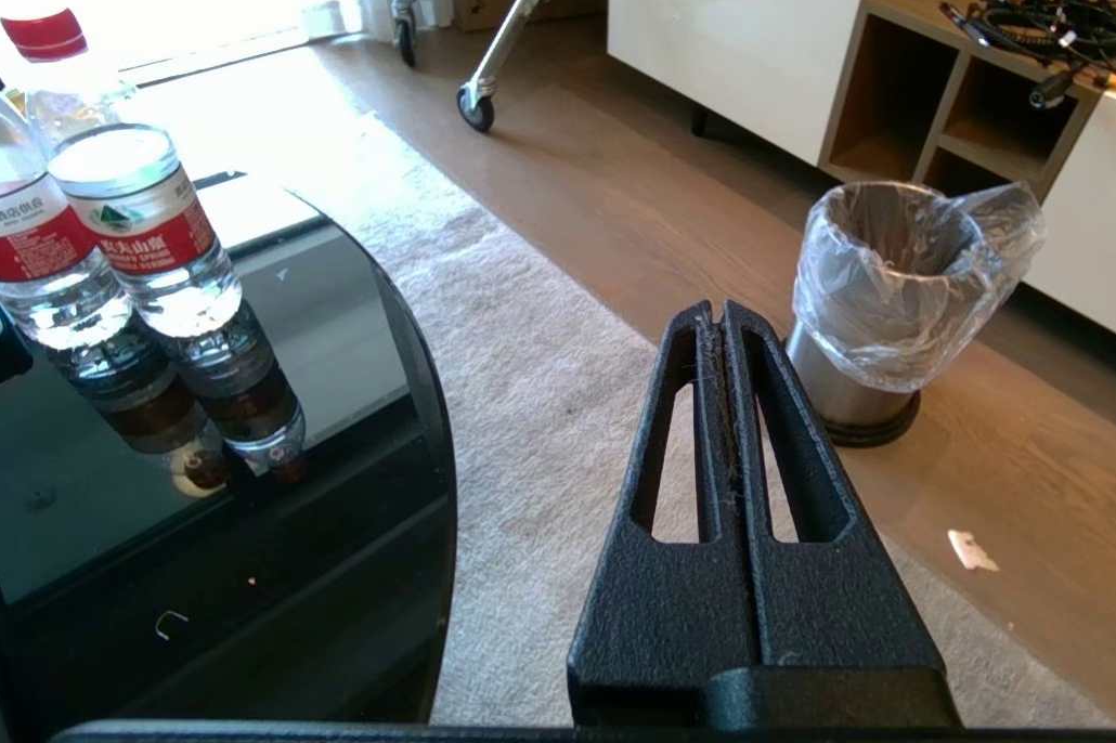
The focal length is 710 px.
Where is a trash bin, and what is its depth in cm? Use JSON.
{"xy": [918, 253], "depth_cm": 91.7}
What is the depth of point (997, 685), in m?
0.780
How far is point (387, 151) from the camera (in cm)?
144.2
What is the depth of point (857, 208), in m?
0.910
